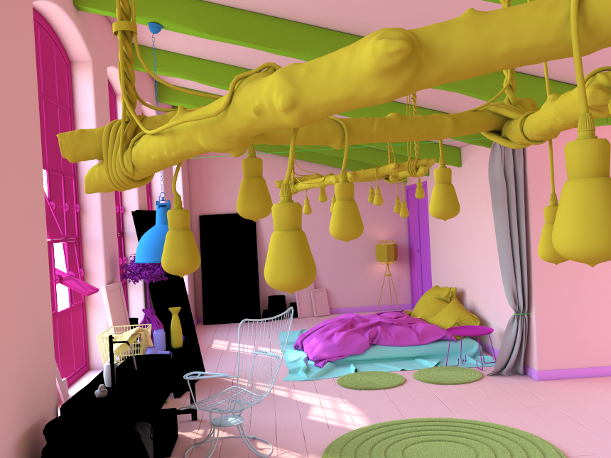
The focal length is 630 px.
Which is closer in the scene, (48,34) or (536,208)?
(48,34)

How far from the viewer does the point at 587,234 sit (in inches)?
33.4

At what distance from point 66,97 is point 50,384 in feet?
8.74

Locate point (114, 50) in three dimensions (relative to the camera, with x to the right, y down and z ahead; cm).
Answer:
(-202, -188, 664)

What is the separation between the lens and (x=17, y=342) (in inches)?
142

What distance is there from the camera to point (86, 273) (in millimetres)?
5716

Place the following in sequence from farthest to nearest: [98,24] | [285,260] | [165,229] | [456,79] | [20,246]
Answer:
[98,24], [165,229], [20,246], [285,260], [456,79]

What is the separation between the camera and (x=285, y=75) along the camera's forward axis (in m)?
1.07

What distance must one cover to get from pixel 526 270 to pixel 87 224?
15.7 ft

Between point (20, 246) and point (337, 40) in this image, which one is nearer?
point (20, 246)

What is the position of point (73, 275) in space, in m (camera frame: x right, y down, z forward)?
(-1.97, 0.40, 5.31)

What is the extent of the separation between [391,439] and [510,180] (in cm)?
339

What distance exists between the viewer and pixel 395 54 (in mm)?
913

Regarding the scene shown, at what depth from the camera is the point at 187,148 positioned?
1.41 metres

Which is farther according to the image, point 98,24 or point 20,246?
point 98,24

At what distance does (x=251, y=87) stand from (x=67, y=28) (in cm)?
473

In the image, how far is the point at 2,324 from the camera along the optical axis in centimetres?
342

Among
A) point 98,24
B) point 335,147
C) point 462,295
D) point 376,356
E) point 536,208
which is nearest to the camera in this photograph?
point 335,147

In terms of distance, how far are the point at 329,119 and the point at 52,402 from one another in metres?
3.22

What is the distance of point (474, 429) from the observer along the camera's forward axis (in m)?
5.58

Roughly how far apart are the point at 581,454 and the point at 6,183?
15.2ft

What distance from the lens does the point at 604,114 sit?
1365mm

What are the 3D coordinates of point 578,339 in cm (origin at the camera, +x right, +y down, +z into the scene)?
(312, 127, 725)
